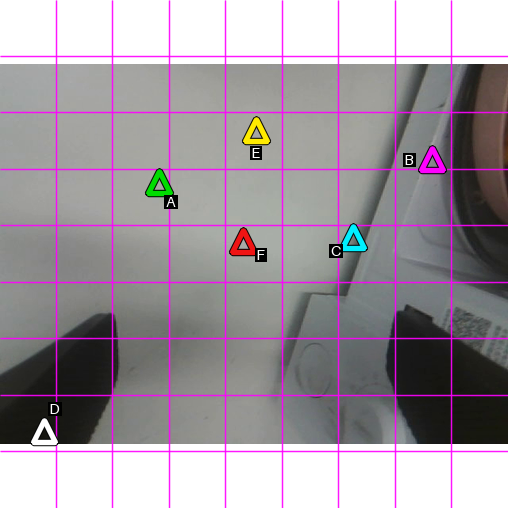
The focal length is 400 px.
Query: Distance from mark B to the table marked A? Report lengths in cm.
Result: 18
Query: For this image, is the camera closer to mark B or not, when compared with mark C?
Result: Yes
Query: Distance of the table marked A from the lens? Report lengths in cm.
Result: 24
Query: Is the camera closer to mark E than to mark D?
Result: No
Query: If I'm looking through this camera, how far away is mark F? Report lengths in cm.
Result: 28
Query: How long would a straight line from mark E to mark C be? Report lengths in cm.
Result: 12
